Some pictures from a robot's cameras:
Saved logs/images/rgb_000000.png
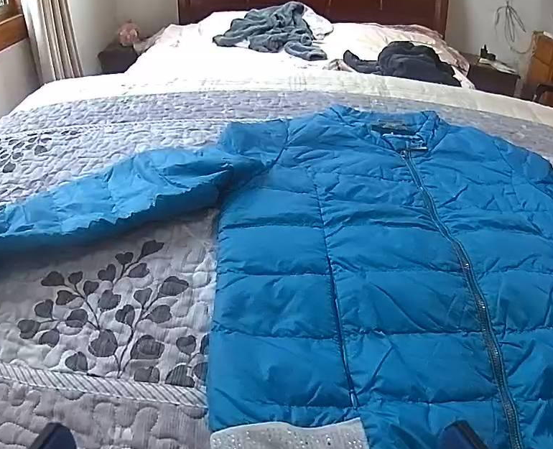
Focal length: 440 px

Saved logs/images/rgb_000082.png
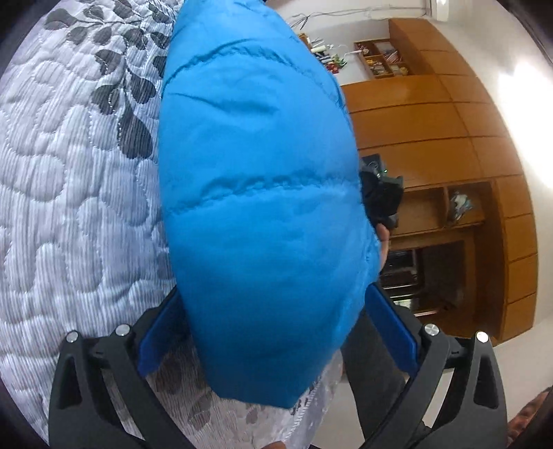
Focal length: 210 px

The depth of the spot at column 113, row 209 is 7.3 cm.
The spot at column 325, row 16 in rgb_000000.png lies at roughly 280.0 cm from the camera.
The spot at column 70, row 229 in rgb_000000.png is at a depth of 42.0 cm.
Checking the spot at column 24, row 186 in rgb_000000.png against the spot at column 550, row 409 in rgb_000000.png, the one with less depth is the spot at column 550, row 409 in rgb_000000.png.
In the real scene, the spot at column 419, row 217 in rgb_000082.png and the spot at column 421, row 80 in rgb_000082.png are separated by 132.4 cm, point to point.
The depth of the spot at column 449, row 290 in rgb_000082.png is 193.7 cm.
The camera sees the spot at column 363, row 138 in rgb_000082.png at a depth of 150.8 cm.
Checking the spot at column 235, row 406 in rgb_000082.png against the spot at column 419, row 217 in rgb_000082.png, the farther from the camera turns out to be the spot at column 419, row 217 in rgb_000082.png.
